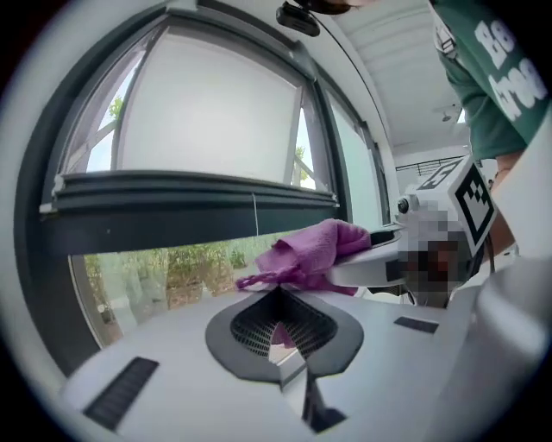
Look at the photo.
The camera is separated from pixel (260,130) by 51.9 cm.
Taking depth into account, pixel (268,315) and pixel (191,238) are 20.6 cm apart.
The camera sees pixel (260,152) at a depth of 53.7 cm.
Pixel (158,213) appears at a camera distance of 17.8 cm.
The estimated depth of pixel (191,214) from the camera is 21.7 cm.
Along the camera's viewing axis, pixel (191,238) is 21.8 cm out.
